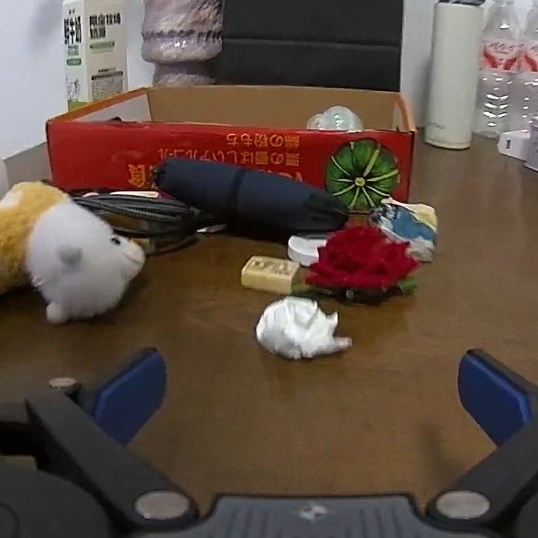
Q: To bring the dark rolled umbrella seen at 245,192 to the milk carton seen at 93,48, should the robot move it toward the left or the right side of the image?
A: left
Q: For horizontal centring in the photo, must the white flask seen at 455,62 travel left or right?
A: left
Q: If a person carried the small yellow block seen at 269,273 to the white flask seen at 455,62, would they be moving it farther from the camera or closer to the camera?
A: farther
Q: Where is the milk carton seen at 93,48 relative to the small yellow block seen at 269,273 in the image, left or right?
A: left
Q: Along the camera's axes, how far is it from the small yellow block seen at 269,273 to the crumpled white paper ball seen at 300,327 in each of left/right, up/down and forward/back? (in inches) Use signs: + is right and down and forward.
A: 0.8, 0.8, -2.3
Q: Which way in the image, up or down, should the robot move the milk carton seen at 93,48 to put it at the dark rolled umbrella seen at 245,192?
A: down
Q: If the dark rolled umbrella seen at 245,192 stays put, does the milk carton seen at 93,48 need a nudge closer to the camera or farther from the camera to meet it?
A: closer
